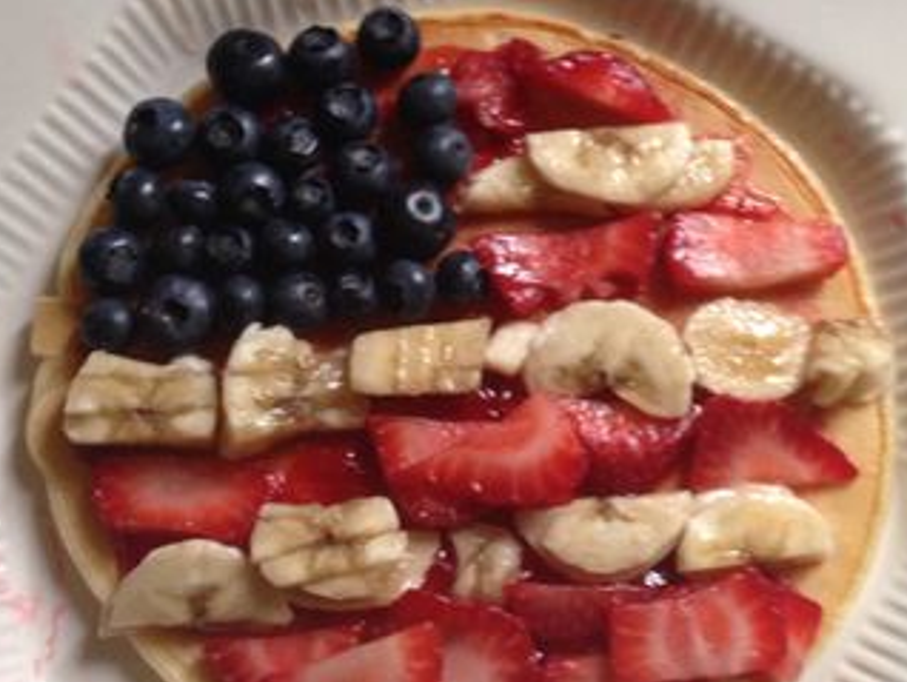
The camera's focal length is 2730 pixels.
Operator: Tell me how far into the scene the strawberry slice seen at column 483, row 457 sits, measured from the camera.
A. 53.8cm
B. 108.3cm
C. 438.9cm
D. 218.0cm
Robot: A
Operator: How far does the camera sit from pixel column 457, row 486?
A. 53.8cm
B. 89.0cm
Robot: A
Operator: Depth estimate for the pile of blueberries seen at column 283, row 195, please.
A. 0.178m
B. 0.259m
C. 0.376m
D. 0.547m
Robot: D
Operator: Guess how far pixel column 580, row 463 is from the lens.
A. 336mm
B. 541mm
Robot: B
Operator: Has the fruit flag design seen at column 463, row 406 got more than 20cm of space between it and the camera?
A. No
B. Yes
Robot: B
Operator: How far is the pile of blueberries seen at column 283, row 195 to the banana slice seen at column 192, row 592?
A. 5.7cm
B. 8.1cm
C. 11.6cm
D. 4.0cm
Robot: B
